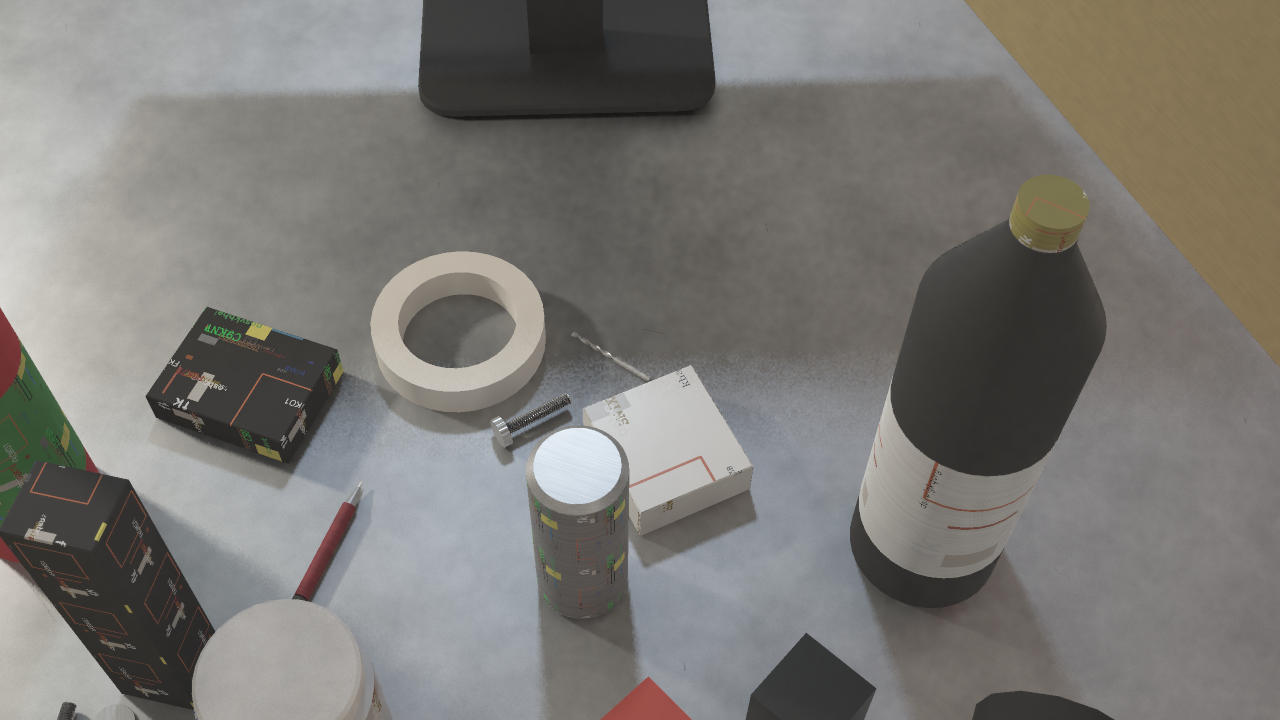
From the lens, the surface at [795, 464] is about 0.888 m away.
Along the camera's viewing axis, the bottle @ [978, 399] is 0.655 m out.
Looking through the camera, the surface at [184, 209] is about 0.996 m away.
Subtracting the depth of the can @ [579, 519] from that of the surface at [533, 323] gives 0.193 m.
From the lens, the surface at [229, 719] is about 0.655 m away.
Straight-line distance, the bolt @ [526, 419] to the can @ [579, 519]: 0.177 m.
